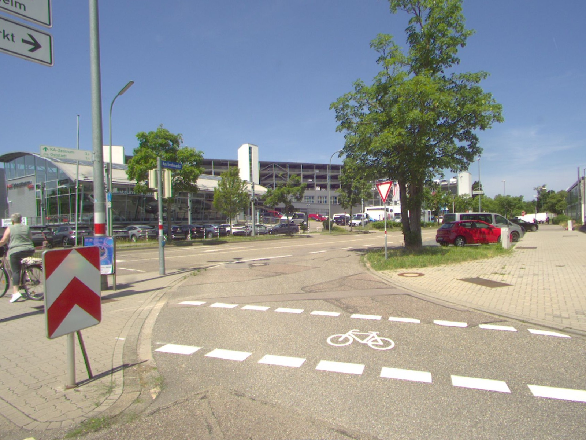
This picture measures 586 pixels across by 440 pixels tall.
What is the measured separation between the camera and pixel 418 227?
15.3m

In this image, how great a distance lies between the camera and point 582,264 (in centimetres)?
1089

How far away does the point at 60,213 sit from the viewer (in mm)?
45670

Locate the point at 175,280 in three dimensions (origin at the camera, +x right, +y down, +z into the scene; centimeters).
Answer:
(-325, 162, 1019)

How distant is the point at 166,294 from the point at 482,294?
703 cm

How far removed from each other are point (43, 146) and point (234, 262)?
7.96m

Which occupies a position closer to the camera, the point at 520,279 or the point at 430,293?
the point at 430,293

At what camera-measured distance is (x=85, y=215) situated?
136 feet

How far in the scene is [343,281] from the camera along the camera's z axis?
9671 mm

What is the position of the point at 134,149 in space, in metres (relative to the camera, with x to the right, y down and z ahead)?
(-11.16, -4.77, 26.12)

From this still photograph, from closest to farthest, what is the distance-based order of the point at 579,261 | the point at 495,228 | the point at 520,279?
the point at 520,279 → the point at 579,261 → the point at 495,228

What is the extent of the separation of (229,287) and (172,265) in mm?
5985

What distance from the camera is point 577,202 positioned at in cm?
6195

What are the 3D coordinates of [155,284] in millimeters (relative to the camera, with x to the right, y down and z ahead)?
(-3570, 1610, 9510)

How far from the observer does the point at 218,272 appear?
11.7 m

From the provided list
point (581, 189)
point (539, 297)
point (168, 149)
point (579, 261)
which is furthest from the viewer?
point (581, 189)

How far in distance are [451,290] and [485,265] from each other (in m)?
4.28

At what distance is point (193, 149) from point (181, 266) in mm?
13669

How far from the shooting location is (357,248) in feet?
72.3

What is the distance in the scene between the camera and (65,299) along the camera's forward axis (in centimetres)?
772

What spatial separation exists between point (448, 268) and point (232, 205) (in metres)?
27.2

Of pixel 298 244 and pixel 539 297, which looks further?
pixel 298 244

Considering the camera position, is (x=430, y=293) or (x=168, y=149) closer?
(x=430, y=293)
